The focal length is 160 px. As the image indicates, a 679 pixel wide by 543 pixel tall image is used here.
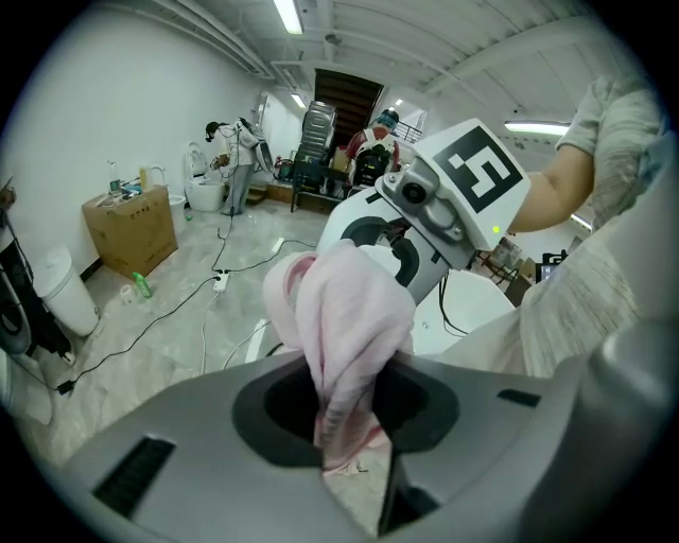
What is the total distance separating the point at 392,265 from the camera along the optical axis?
41.40 inches

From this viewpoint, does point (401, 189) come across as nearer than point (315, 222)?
Yes

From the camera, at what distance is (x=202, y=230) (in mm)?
1562

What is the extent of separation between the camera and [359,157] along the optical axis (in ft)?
3.805

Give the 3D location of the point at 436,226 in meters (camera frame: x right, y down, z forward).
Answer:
(0.074, -0.034, 0.110)

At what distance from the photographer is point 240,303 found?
104.2 centimetres

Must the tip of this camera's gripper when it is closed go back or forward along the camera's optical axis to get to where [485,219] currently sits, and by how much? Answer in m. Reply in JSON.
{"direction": "back", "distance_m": 0.024}

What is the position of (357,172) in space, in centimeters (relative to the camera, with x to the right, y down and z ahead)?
(15.2, -87.4, 128.1)

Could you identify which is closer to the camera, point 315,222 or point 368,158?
point 368,158

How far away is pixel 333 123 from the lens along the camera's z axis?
2.351 m

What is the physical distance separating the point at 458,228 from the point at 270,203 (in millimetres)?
3205

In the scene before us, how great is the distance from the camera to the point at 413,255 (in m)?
0.130

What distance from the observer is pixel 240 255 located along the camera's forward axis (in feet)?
4.731

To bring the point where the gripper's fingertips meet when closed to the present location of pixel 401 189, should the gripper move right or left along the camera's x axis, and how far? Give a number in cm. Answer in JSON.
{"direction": "right", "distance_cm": 3.8}

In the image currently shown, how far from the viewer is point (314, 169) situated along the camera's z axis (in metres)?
2.374

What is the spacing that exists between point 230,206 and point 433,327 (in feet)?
9.626

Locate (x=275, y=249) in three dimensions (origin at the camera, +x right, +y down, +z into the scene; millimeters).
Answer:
(-697, -232, 1658)

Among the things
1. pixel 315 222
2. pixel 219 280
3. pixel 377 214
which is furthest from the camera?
pixel 315 222

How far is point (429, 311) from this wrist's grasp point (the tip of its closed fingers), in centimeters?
144.6

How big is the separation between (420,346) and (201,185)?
3.291m

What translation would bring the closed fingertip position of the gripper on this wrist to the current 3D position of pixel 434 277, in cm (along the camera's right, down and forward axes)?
(7.1, -4.8, 1.3)

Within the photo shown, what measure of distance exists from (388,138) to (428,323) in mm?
1653

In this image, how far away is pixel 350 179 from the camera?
128.6 centimetres

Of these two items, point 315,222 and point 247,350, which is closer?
point 247,350

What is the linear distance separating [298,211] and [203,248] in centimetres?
173.4

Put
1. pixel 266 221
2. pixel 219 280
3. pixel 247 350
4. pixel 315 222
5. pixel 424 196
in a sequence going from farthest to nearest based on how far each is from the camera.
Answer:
1. pixel 315 222
2. pixel 266 221
3. pixel 219 280
4. pixel 247 350
5. pixel 424 196

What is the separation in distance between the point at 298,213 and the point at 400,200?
9.116ft
